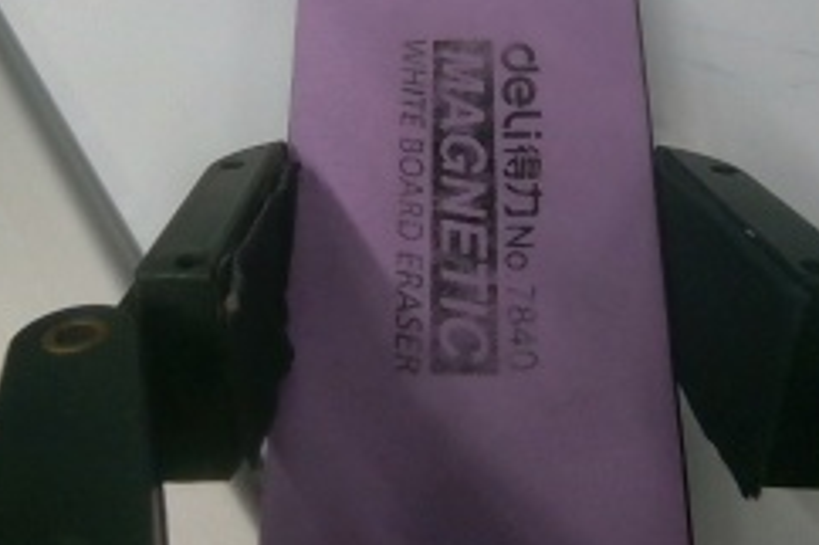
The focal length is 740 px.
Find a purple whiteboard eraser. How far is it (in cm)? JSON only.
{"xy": [472, 451], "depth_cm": 7.8}
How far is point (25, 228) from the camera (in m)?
0.131
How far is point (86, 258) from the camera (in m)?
0.128
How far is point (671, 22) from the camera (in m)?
0.135
